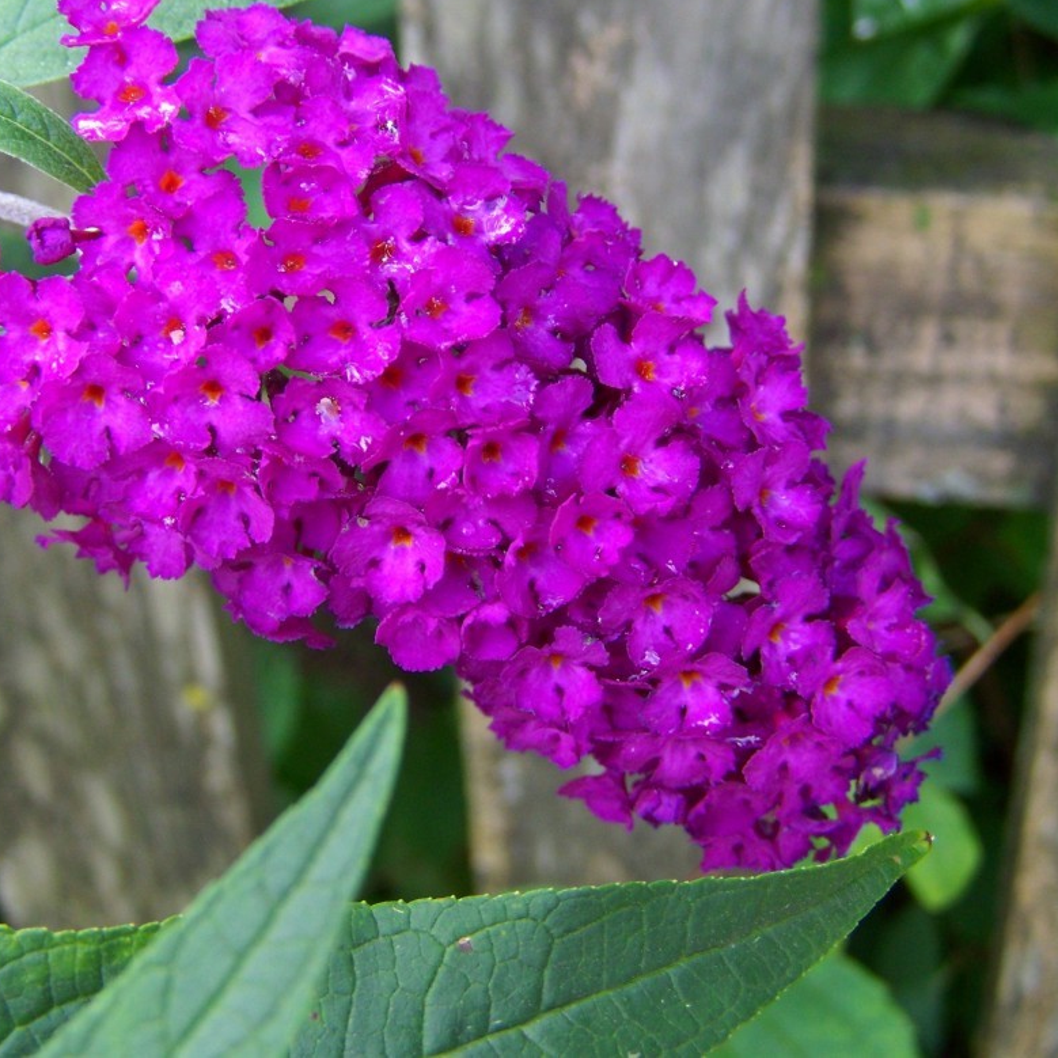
What's farther from the viewpoint: the weathered fence board near (944, 300) or the purple flower cluster? weathered fence board
